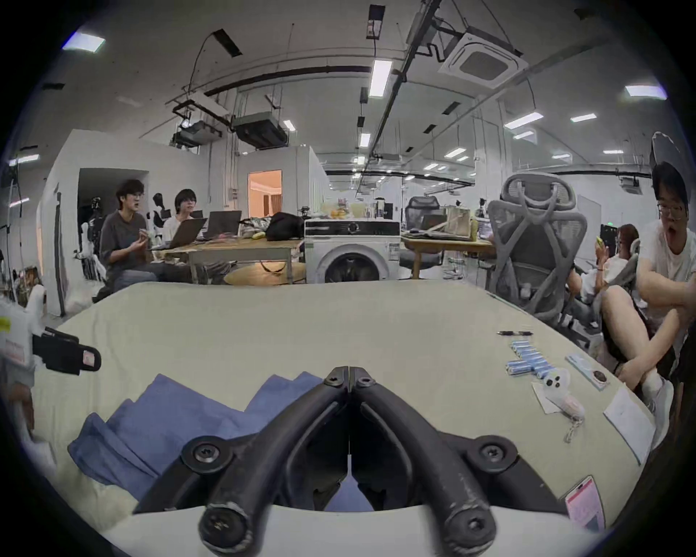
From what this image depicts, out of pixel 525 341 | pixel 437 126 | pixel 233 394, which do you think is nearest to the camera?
pixel 233 394

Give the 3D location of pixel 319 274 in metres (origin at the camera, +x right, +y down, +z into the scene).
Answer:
(-0.174, -0.026, 1.276)

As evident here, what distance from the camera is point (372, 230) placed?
1.191m

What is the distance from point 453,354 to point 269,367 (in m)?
0.398

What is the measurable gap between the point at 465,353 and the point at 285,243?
37.89 inches

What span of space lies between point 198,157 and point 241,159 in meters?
1.384

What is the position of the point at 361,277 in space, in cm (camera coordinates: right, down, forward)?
(8.9, -0.6, 133.0)

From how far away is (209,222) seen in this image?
119.3 centimetres

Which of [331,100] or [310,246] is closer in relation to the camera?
[310,246]

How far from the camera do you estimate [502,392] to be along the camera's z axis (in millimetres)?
275

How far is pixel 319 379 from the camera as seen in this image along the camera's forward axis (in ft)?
1.132

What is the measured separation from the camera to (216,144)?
439.1 centimetres

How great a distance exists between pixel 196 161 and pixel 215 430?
674.1cm

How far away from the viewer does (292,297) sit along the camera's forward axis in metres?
0.765

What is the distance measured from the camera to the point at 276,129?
4.278 metres

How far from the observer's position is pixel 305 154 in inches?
209.75

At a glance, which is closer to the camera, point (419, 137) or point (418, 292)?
point (418, 292)

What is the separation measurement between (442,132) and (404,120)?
1.484 meters

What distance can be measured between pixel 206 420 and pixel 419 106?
8212 mm

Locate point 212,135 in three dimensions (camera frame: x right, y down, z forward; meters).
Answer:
(-3.655, -3.883, 3.874)

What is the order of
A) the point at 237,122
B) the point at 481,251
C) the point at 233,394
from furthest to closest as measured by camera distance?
the point at 237,122, the point at 481,251, the point at 233,394

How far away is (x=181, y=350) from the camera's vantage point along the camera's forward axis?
38.1cm

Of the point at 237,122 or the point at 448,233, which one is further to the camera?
the point at 237,122
